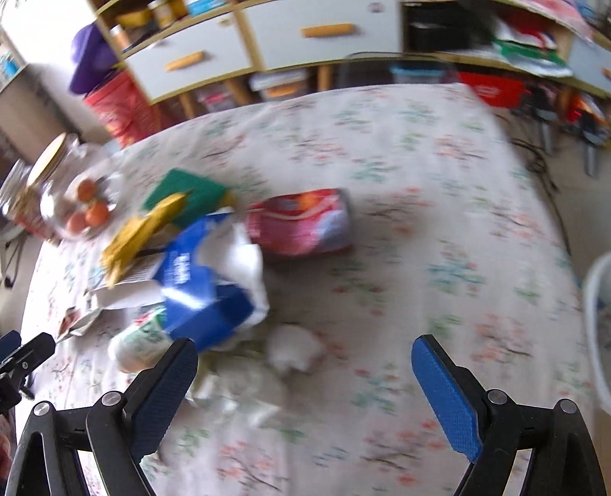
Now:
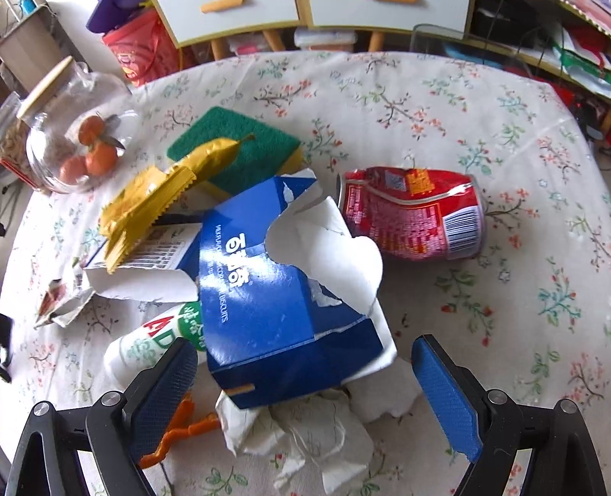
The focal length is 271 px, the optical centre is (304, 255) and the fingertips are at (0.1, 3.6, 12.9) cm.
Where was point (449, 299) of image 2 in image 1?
[341, 283]
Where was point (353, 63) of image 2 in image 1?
[278, 112]
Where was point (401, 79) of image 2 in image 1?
[315, 117]
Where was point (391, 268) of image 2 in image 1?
[295, 265]
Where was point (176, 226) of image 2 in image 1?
[151, 255]
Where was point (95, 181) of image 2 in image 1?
[95, 231]
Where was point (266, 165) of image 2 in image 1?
[206, 207]
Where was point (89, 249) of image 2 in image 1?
[95, 282]
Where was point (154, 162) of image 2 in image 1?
[136, 214]
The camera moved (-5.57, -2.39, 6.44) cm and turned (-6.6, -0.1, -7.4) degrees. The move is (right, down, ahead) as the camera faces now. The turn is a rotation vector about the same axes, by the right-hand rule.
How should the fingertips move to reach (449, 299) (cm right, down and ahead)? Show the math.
Match in image 1: (341, 283)
Lens distortion: too large to triangulate
Depth by eye ~ 13.7 cm
Right of the camera ~ 8.2 cm
Down from the camera ~ 2.5 cm
From the fingertips = (right, down, depth) - fingertips = (8.2, 2.5, 13.7) - (0.1, 3.6, 12.9) = (8.1, -1.1, 0.8) cm
Between the fingers? no
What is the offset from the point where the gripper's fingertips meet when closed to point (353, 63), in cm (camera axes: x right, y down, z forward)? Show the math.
Match in image 1: (278, 112)
Lens distortion: too large to triangulate
Depth by eye ~ 22.1 cm
Right of the camera ~ 5.0 cm
Down from the camera ~ -19.5 cm
From the fingertips = (right, down, depth) - fingertips = (5.0, -19.5, 22.1) - (0.1, 3.6, 12.9) = (4.9, -23.1, 9.2) cm
Between the fingers? no
